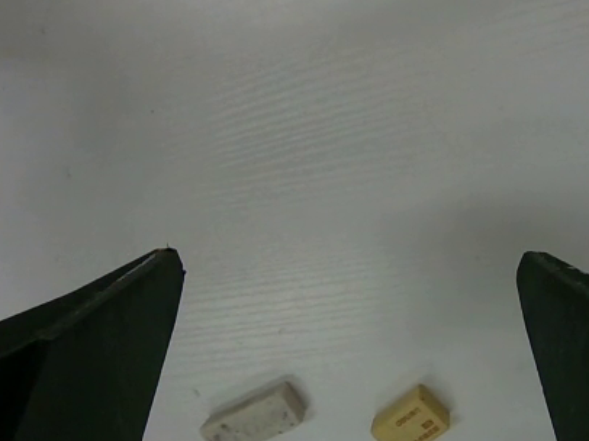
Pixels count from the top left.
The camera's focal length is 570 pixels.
Operator: Is the small tan eraser seen at <414, 421> rightward of where the gripper currently is? True or false?
Robot: true
Operator: The whitish speckled eraser seen at <272, 411> sits on which side of the fingers, left or right?
Robot: left
Operator: Camera-to-small tan eraser seen at <414, 421> range? Answer in m. Just the number.
Robot: 0.266
